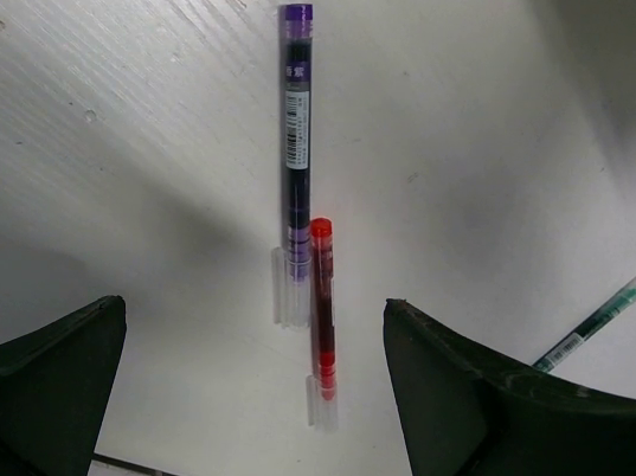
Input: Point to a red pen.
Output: 321,322
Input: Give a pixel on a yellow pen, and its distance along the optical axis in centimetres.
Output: I don't see a yellow pen.
